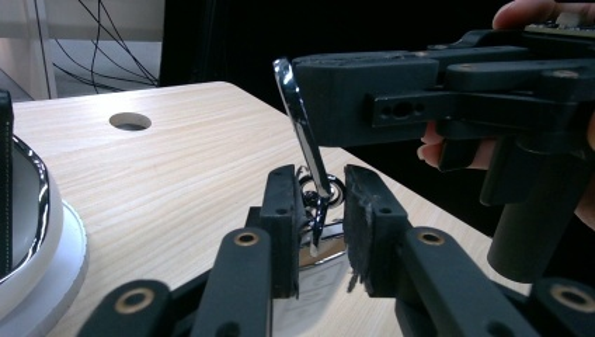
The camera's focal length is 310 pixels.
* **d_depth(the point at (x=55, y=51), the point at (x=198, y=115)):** 100.4 cm
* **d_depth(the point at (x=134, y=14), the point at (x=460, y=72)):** 138.1 cm
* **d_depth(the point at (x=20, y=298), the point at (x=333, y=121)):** 7.0 cm
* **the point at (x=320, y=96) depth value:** 8.7 cm
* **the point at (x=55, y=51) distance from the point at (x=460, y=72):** 192.8 cm
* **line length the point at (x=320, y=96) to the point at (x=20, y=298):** 18.8 cm
